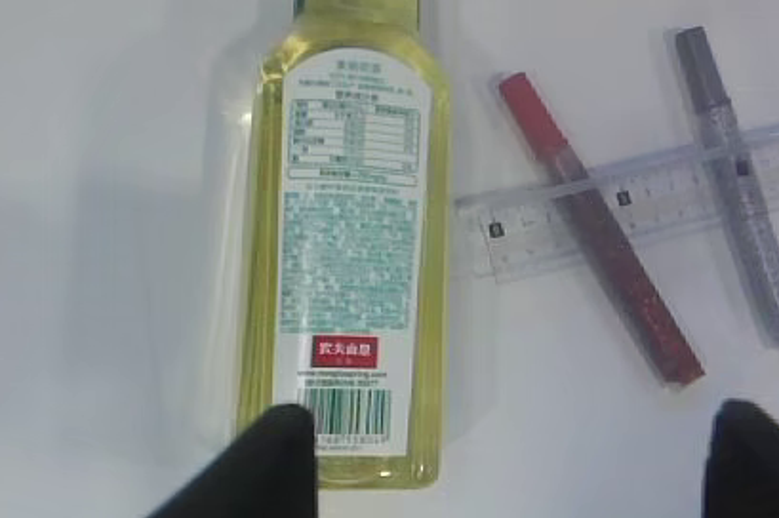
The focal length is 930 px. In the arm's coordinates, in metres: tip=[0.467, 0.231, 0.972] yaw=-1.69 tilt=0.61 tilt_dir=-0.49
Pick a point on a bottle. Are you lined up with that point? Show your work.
Bottle: pixel (349, 151)
Spot straight below the gripper: (379, 433)
Error right in the picture ≈ -0.012 m
Error up in the picture ≈ 0.080 m
Picture right, in the arm's axes = (cos(yaw), sin(yaw)) = (cos(-1.69), sin(-1.69)) = (-0.119, -0.993)
Picture up, in the arm's axes = (-sin(yaw), cos(yaw)) = (0.993, -0.119)
Move = error right × picture right + error up × picture up = -0.012 × (-0.119, -0.993) + 0.080 × (0.993, -0.119) = (0.081, 0.002) m
New position = tip + move = (0.467, 0.231) + (0.081, 0.002) = (0.548, 0.233) m
Length of the move = √(0.081² + 0.002²) = 0.081 m
Lined up (within 0.02 m)? 0.081 ≥ 0.02, so no
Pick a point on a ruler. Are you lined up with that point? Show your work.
Ruler: pixel (515, 233)
Spot straight below the gripper: (379, 433)
Error right in the picture ≈ 0.051 m
Error up in the picture ≈ 0.068 m
Picture right, in the arm's axes = (cos(yaw), sin(yaw)) = (cos(-1.69), sin(-1.69)) = (-0.119, -0.993)
Picture up, in the arm's axes = (-sin(yaw), cos(yaw)) = (0.993, -0.119)
Move = error right × picture right + error up × picture up = 0.051 × (-0.119, -0.993) + 0.068 × (0.993, -0.119) = (0.061, -0.059) m
New position = tip + move = (0.467, 0.231) + (0.061, -0.059) = (0.528, 0.172) m
Length of the move = √(0.061² + (-0.059)²) = 0.085 m
Lined up (within 0.02 m)? 0.085 ≥ 0.02, so no
